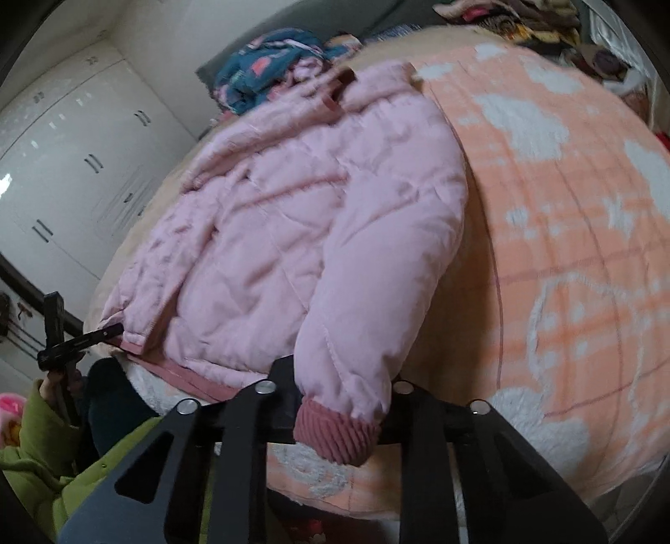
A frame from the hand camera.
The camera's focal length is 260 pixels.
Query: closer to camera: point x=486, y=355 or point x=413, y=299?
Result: point x=413, y=299
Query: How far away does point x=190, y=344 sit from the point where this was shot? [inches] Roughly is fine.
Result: about 8 inches
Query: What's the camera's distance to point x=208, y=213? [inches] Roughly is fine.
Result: about 12 inches
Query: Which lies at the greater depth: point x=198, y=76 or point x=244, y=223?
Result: point x=198, y=76
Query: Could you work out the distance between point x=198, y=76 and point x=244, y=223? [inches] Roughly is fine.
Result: about 103 inches
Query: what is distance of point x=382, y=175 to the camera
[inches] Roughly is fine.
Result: about 7 inches
